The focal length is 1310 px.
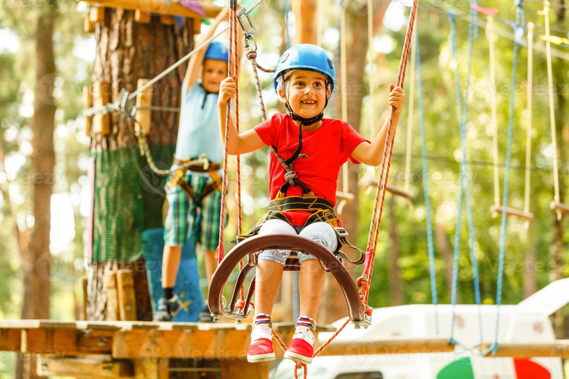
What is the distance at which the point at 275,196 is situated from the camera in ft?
20.8

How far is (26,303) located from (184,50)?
1402 centimetres

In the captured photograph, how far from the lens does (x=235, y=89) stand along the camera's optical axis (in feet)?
20.1

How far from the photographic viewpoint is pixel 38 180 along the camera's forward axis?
24016mm

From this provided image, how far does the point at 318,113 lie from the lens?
6363mm

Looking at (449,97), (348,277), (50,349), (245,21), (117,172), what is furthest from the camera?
(449,97)

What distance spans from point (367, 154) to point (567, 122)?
54.5 ft

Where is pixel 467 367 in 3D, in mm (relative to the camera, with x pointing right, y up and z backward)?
(2005, -1954, -14367)

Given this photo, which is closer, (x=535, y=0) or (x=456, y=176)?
(x=535, y=0)

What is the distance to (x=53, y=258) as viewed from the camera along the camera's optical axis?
24.7 meters

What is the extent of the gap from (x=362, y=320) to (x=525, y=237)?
2033 centimetres

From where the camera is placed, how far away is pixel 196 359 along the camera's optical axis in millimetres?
10422

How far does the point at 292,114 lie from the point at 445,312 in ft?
28.3

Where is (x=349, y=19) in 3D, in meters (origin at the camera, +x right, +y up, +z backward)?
(1.10, 2.87, -22.12)

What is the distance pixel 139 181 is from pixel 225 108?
4876 mm

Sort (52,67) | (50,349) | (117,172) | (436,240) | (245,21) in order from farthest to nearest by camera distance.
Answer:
(436,240) → (52,67) → (245,21) → (117,172) → (50,349)

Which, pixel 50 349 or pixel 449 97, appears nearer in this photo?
pixel 50 349

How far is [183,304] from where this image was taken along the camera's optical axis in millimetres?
10523

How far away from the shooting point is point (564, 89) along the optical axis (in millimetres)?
21281

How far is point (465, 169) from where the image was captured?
11.6 metres

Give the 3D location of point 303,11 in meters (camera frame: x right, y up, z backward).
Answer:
(0.16, 1.47, -10.78)

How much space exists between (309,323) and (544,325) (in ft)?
34.6

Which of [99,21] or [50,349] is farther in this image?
[99,21]
